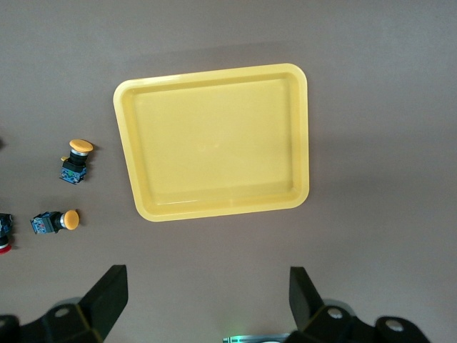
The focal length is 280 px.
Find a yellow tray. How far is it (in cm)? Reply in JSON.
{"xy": [214, 73], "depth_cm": 46.8}
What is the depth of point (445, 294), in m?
0.637
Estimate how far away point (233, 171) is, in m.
0.541
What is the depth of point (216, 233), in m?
0.579
